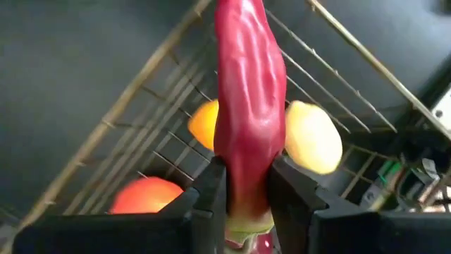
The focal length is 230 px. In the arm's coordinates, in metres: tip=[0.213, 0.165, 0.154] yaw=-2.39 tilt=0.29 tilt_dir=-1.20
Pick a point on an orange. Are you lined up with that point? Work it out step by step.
Orange: pixel (202, 121)
Where the gripper would land: (251, 166)
Offset right in the picture ≈ -0.024 m
Offset up in the picture ≈ 0.014 m
Picture right, in the arm's axes = (cos(yaw), sin(yaw)) = (cos(-2.39), sin(-2.39)) = (-0.731, -0.683)
Picture up, in the arm's axes = (-sin(yaw), cos(yaw)) = (0.683, -0.731)
Move = offset right · picture right + offset up · picture up = -0.024 · (-0.731, -0.683) + 0.014 · (0.683, -0.731) = (0.027, 0.006) m
New position = tip + move = (0.213, 0.165) + (0.027, 0.006) = (0.240, 0.171) m
Length of the move = √(0.027² + 0.006²) = 0.028 m
Lined up (within 0.02 m)? 0.028 ≥ 0.02, so no
